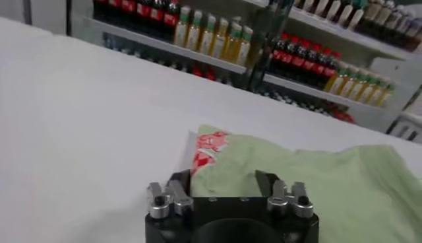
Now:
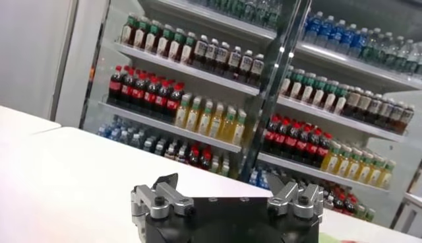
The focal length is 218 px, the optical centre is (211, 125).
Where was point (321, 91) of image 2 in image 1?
[338, 2]
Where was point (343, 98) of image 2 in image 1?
[361, 11]
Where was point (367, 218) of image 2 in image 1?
hidden
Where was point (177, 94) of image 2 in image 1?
[174, 7]
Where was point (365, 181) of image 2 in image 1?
[365, 101]
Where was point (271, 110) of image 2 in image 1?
[281, 25]
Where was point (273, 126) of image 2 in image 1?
[281, 44]
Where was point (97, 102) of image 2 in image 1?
[81, 16]
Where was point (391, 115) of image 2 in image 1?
[408, 30]
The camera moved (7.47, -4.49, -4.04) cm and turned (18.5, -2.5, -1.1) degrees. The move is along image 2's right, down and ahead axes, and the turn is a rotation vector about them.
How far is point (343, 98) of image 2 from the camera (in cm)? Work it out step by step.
Match in image 1: (361, 11)
Lens distortion: small
Corrected for the turn = (361, 11) rotated by (-18.5, 2.5, 1.1) degrees = (360, 91)
Shift in x = 360 - 343 = 17 px
Pixels from centre = 360 - 211 = 149 px
Depth = (focal length * move right - pixels from centre * move ahead) / shift = (218 * 7.47 - 149 * (-4.04)) / 17 = (1628.46 - (-601.96)) / 17 = 2230.42 / 17 = 131.2 cm
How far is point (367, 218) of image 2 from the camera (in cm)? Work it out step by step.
Match in image 1: hidden, so can't triangulate
Depth by eye: about 134.8 cm
